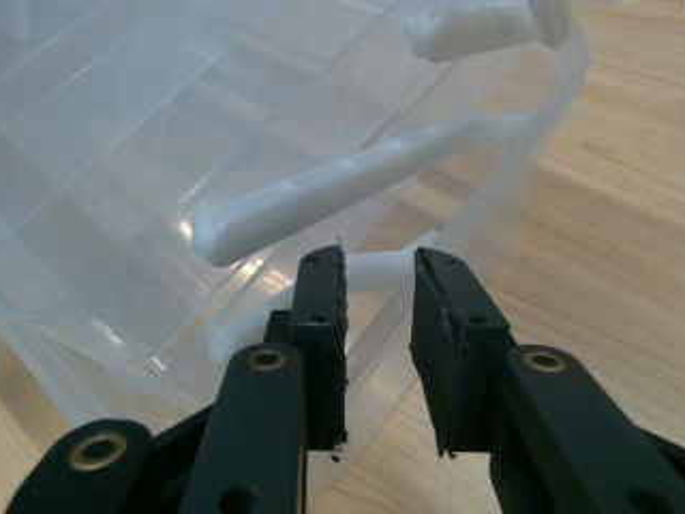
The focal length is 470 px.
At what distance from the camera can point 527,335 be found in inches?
8.00

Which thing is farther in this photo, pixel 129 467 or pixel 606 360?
pixel 606 360

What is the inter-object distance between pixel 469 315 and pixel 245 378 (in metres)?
0.037

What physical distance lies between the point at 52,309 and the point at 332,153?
174 millimetres

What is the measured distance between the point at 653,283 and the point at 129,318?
0.822 feet

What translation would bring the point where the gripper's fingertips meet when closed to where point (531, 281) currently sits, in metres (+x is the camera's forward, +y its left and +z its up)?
(0.103, -0.080, -0.005)

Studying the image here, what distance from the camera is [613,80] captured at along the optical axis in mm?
275

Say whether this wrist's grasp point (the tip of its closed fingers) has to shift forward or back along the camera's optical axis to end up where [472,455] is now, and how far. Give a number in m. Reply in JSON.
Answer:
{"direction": "forward", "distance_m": 0.069}

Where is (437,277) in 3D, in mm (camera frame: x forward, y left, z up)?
(91, -19, -4)

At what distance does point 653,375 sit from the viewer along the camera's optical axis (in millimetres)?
187

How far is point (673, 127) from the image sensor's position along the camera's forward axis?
251 mm

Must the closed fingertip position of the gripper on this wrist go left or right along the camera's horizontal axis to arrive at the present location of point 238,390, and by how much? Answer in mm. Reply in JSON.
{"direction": "left", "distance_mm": 22}

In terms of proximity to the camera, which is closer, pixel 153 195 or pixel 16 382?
pixel 16 382

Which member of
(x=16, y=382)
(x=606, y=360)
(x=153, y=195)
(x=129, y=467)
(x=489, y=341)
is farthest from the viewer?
(x=153, y=195)

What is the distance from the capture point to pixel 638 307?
0.665 ft

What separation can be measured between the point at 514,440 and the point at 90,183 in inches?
11.71

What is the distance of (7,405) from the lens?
0.219 m

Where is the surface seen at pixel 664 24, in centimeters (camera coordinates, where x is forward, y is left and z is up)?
(29.5, -20.5, 14.8)

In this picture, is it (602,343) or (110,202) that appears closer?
(602,343)

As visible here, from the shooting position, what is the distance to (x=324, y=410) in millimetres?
78

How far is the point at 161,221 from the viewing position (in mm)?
266

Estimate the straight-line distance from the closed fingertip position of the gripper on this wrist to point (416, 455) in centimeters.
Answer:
10.4

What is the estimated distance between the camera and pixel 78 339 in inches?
9.10

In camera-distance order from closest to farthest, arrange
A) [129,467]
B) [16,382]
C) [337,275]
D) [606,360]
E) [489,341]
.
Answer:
[129,467] < [489,341] < [337,275] < [606,360] < [16,382]

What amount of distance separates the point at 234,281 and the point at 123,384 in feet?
0.230

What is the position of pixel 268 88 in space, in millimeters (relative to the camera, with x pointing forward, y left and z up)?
(310, 49, 112)

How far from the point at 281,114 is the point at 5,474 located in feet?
0.769
